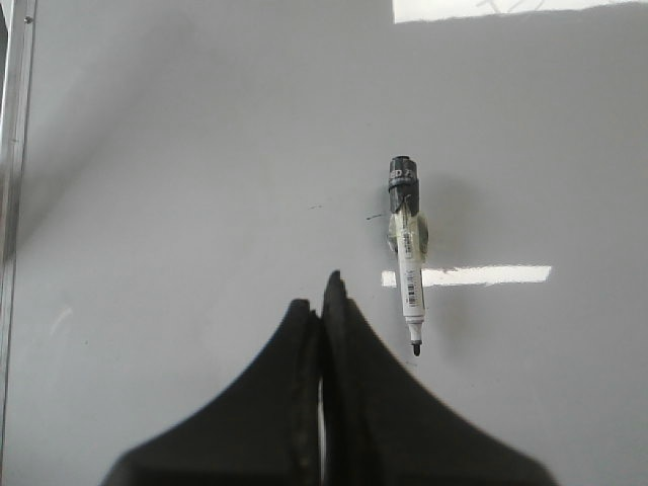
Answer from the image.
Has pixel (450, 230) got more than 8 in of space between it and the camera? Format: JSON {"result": true}
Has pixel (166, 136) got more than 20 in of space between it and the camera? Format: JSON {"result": false}
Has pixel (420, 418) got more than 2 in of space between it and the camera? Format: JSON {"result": true}
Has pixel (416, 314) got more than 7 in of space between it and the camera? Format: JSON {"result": true}
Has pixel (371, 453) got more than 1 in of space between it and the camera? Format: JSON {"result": true}
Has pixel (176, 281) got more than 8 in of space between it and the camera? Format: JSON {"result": true}
